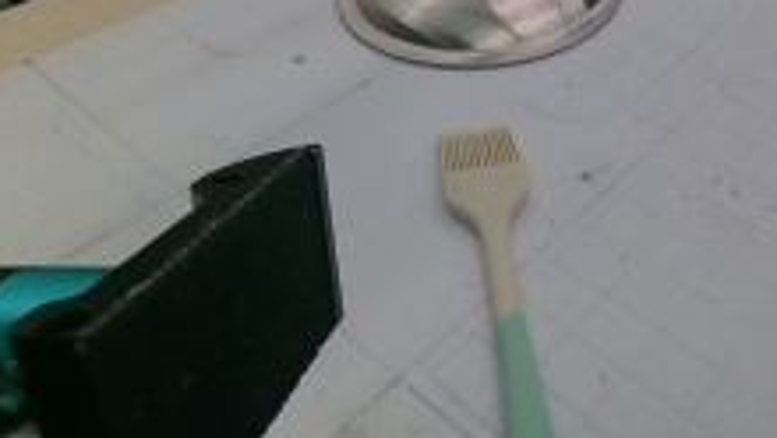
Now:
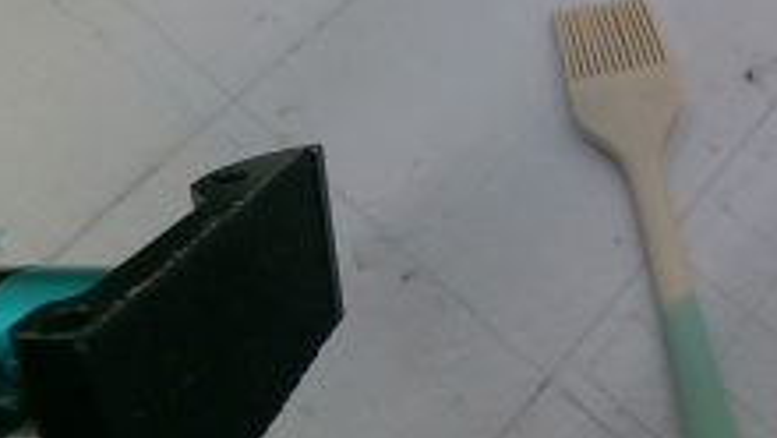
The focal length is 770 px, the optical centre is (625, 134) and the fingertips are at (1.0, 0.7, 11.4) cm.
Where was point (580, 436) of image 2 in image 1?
[419, 419]
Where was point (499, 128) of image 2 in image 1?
[386, 209]
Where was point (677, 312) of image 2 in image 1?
[507, 324]
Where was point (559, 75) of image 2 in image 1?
[438, 176]
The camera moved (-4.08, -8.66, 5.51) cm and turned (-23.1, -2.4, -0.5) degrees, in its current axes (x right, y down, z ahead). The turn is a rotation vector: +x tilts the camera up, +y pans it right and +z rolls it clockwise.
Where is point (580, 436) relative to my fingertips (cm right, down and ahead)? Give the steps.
Match in image 1: (419, 419)
Lens distortion: small
Without the rotation = (419, 419) rotated by (23.1, 2.4, 0.5) degrees = (464, 94)
Shift in y = 94 - 436 = -342 px
Pixels from centre = 94 - 134 = -40 px
Depth = (focal length * move down - pixels from centre * move ahead) / shift = (770 * (-8.66) - (-40) * 5.51) / (-342) = (-6668.2 - (-220.4)) / (-342) = -6447.8 / (-342) = 18.9 cm
Right of the camera = (x - centre x) * depth / focal length = (580 - 625) * 18.9 / 770 = -1.1 cm
Down from the camera = (y - centre y) * depth / focal length = (436 - 134) * 18.9 / 770 = 7.4 cm
From the fingertips = (right, down, depth) - fingertips = (-1.1, 7.4, 18.9) - (1.0, 0.7, 11.4) = (-2.1, 6.7, 7.5) cm
If I closed now, would that point be between the fingertips? no
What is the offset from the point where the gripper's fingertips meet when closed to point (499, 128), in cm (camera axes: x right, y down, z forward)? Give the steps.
Match in image 1: (386, 209)
Lens distortion: small
Without the rotation = (386, 209) rotated by (23.1, 2.4, 0.5) degrees = (412, -110)
Shift in y = -110 - 128 = -238 px
Pixels from centre = -110 - 134 = -244 px
Depth = (focal length * move down - pixels from centre * move ahead) / shift = (770 * (-8.66) - (-244) * 5.51) / (-238) = (-6668.2 - (-1344.44)) / (-238) = -5323.76 / (-238) = 22.4 cm
Right of the camera = (x - centre x) * depth / focal length = (499 - 625) * 22.4 / 770 = -3.7 cm
Down from the camera = (y - centre y) * depth / focal length = (128 - 134) * 22.4 / 770 = -0.2 cm
From the fingertips = (right, down, depth) - fingertips = (-3.7, -0.2, 22.4) - (1.0, 0.7, 11.4) = (-4.7, -0.9, 11.0) cm
If I closed now, would that point be between the fingertips? no
